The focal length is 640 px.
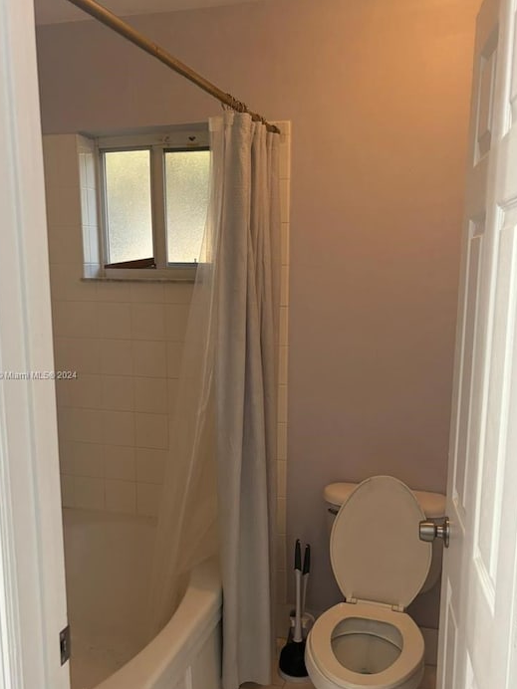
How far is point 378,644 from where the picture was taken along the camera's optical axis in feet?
6.83

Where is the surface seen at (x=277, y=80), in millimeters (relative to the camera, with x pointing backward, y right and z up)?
(-2305, 68, 935)

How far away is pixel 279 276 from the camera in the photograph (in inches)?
92.1

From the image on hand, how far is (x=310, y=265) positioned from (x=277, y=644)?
1488mm

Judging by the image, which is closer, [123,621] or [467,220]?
[467,220]

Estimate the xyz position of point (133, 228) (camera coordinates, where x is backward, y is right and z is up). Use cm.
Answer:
(-262, -51, 47)

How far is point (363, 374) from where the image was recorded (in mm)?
2356

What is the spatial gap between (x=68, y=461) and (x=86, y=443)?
0.12 meters

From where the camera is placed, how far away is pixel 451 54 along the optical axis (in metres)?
2.14

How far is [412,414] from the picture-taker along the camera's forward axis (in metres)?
2.32

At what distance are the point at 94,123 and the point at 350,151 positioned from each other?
1001mm

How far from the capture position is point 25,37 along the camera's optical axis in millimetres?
857

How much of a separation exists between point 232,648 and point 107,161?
1.92 m

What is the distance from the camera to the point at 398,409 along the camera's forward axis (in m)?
2.33

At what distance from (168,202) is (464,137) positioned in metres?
1.13

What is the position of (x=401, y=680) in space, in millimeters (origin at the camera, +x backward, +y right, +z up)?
(-1776, 411, -964)

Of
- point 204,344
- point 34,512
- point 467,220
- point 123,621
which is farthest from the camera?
point 123,621

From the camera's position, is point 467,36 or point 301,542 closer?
point 467,36

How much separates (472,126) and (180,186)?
142 cm

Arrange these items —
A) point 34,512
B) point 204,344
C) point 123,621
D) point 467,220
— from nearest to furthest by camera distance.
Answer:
1. point 34,512
2. point 467,220
3. point 204,344
4. point 123,621

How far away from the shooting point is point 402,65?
7.17ft

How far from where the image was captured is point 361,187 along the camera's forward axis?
2284 mm

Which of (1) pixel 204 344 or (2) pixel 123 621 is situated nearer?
(1) pixel 204 344
